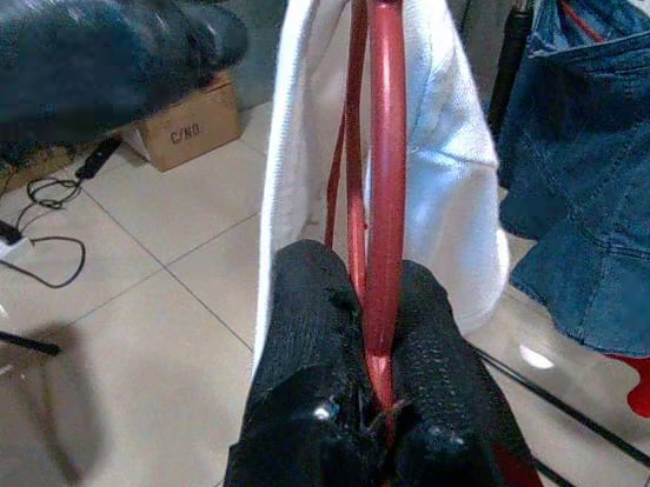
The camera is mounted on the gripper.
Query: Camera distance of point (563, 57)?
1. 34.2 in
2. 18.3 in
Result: 2
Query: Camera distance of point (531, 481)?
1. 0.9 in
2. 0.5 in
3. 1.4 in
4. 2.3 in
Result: 4
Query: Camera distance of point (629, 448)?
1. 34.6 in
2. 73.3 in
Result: 1
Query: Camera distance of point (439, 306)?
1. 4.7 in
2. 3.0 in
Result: 2
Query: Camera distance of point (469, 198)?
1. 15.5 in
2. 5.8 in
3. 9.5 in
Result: 2
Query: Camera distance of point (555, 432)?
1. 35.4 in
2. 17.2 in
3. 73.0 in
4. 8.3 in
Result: 1
